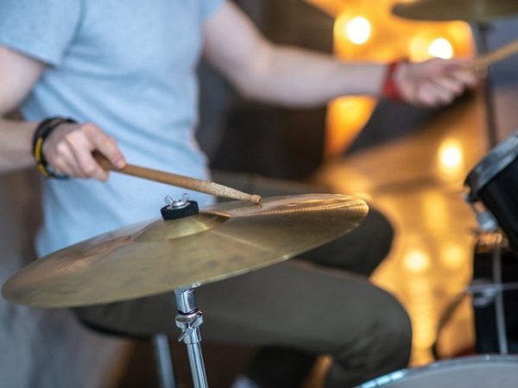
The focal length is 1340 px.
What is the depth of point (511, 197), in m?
1.62
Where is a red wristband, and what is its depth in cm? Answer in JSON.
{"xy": [391, 83], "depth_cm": 206.1}
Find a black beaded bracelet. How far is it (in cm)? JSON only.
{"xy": [40, 141], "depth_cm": 163.9}
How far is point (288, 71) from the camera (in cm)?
218.7
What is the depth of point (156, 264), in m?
1.40
